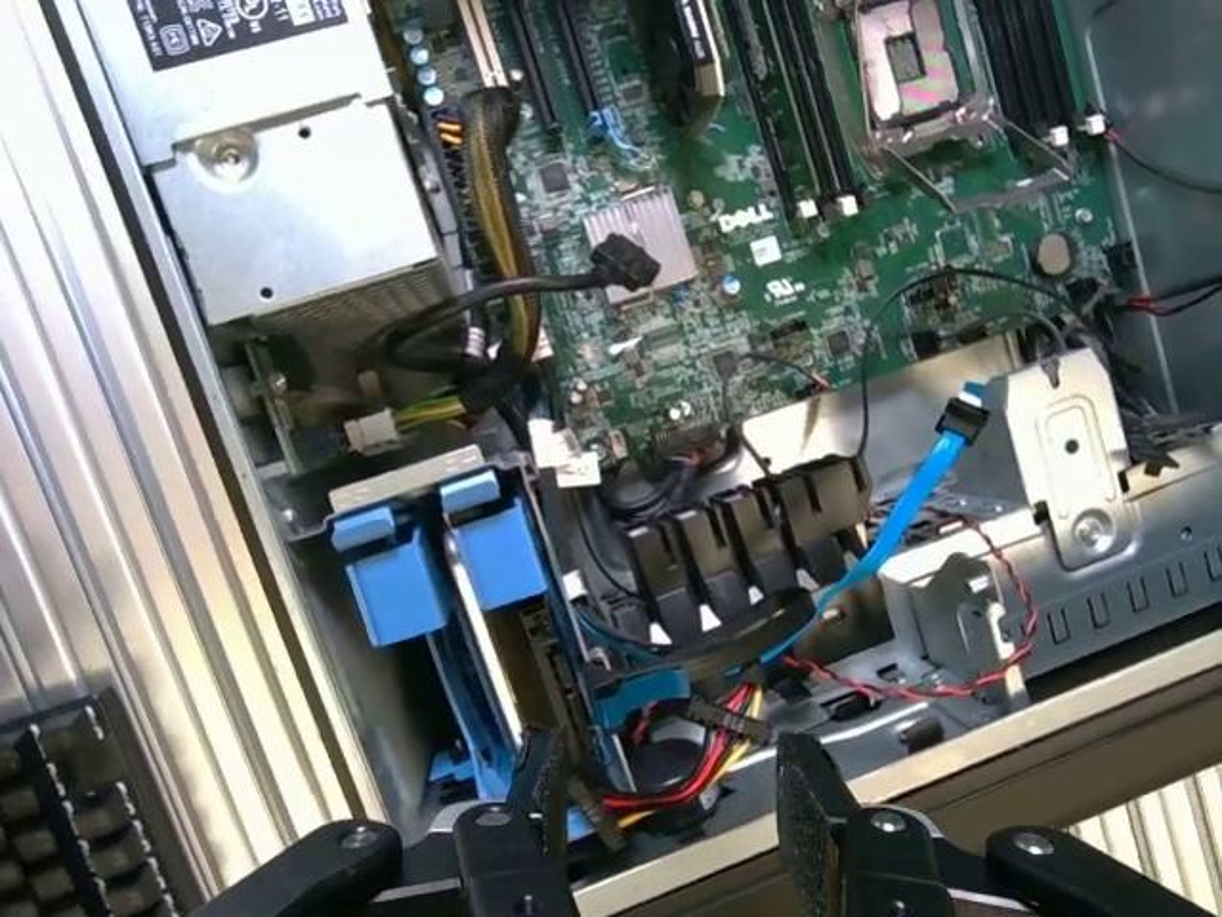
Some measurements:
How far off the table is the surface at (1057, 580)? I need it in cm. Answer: 9.5 cm
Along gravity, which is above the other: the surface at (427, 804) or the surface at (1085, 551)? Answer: The surface at (427, 804)
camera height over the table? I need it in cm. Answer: 37.7 cm
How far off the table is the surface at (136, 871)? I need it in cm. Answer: 3.3 cm
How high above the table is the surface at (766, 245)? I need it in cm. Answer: 1.6 cm
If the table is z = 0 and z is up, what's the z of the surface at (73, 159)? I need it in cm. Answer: 0.0 cm
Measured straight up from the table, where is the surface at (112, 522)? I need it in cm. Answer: 0.0 cm
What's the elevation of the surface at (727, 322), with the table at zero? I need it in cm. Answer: 1.6 cm
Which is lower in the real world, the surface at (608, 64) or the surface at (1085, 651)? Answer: The surface at (608, 64)
